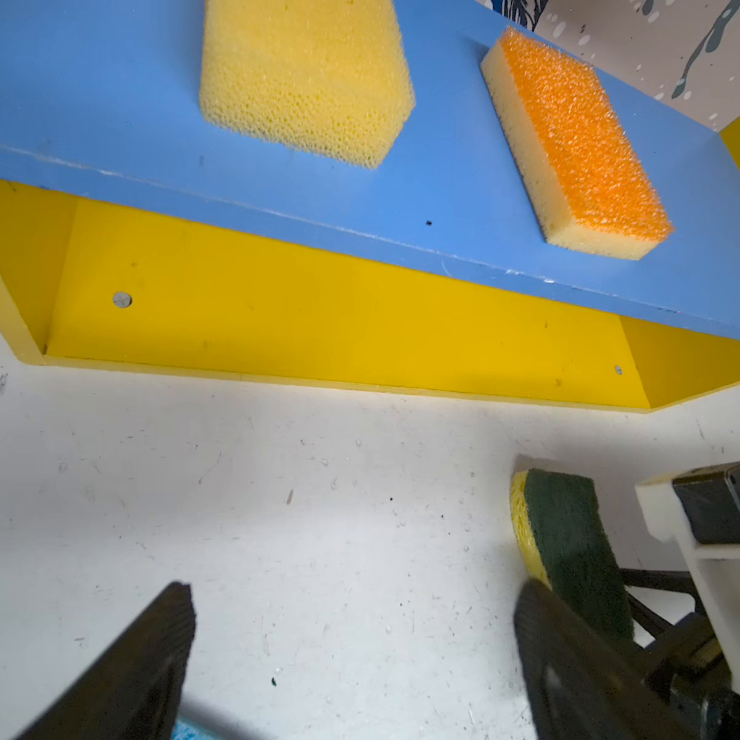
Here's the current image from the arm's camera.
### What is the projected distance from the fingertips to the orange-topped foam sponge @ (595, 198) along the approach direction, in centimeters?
13.3

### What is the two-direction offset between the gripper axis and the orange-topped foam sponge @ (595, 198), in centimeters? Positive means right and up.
(10.8, 6.5)

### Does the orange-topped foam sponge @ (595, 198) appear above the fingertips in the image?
yes

